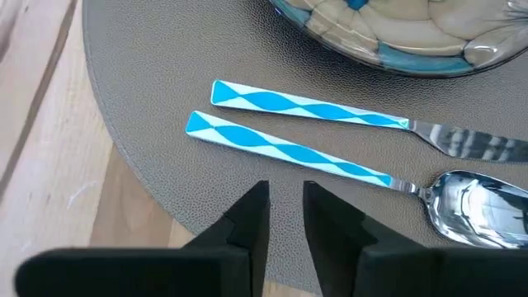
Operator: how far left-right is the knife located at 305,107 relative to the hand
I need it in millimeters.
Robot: right 15 millimeters
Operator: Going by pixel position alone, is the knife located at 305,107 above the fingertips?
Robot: yes
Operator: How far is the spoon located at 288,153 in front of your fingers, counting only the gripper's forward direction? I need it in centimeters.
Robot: around 5.2 centimeters
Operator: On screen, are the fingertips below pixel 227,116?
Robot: yes
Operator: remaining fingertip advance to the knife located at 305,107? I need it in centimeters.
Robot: around 6.5 centimeters
